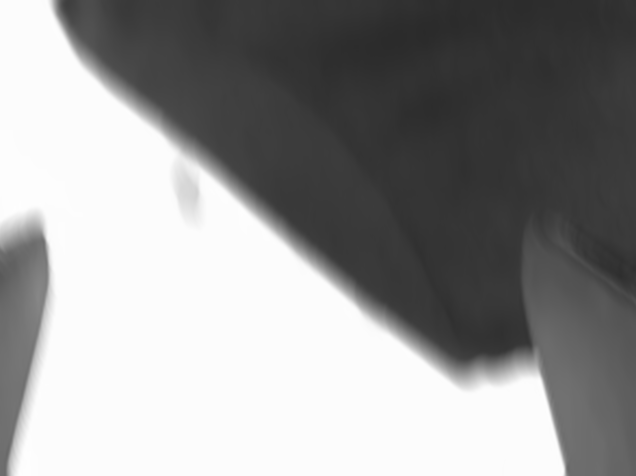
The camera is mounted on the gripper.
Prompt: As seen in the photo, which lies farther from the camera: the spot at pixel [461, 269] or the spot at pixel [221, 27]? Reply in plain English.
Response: It would be the spot at pixel [461, 269].

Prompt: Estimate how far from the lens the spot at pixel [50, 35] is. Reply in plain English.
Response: Estimated at 16.9 cm.

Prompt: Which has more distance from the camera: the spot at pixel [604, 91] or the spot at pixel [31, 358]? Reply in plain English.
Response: That's the spot at pixel [604, 91].

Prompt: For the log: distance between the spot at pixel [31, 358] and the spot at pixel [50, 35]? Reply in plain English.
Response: Close to 6.8 cm.

